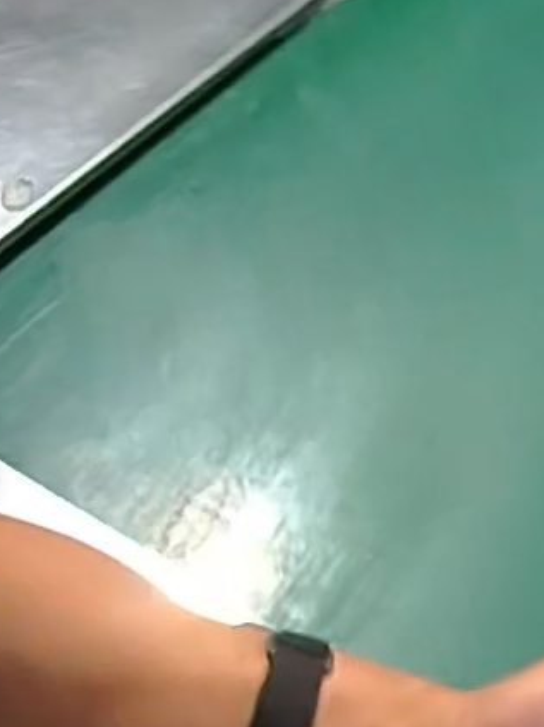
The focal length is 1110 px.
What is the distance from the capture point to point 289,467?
0.718 m

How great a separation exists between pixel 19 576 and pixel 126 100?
0.571 m

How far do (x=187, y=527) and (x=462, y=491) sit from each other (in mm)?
181

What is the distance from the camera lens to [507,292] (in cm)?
87.8

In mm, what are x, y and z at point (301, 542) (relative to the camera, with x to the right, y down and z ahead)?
(17, 109, 670)

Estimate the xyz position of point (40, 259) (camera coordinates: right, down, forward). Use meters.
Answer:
(-0.172, -0.076, 0.817)

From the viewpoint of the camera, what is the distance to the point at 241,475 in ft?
2.311

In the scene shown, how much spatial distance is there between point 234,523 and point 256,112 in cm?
43.0

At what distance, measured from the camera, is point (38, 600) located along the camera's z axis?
0.440m

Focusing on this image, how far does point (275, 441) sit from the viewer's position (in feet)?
2.398

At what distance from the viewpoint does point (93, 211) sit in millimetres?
856

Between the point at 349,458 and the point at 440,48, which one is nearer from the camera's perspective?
the point at 349,458

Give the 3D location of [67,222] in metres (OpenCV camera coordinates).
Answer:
(-0.155, -0.107, 0.843)

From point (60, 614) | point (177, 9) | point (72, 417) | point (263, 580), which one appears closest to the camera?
point (60, 614)

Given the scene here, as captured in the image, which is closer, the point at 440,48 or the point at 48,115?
the point at 48,115

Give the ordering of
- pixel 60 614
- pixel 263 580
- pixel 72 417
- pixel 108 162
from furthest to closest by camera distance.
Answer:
1. pixel 108 162
2. pixel 72 417
3. pixel 263 580
4. pixel 60 614

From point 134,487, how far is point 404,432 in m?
0.191

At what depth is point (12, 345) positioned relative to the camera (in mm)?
763

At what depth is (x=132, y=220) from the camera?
33.97 inches

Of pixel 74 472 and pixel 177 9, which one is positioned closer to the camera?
pixel 74 472

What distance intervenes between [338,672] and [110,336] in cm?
39.2

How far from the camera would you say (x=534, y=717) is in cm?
43.7

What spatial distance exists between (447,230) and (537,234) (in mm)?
72
